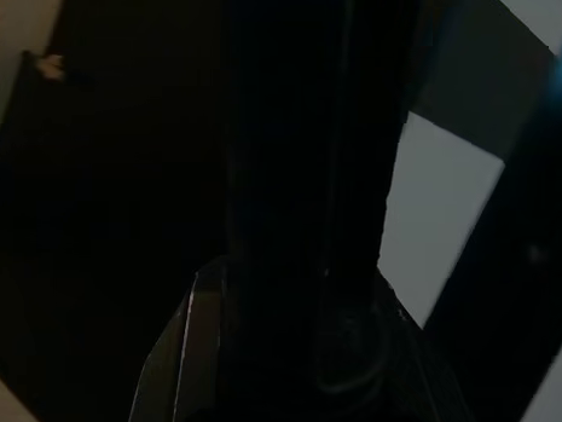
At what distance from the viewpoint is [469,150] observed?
2.864ft

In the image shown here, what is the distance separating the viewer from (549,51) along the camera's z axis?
0.943 m

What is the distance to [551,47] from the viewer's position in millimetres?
1013

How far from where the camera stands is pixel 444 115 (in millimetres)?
805
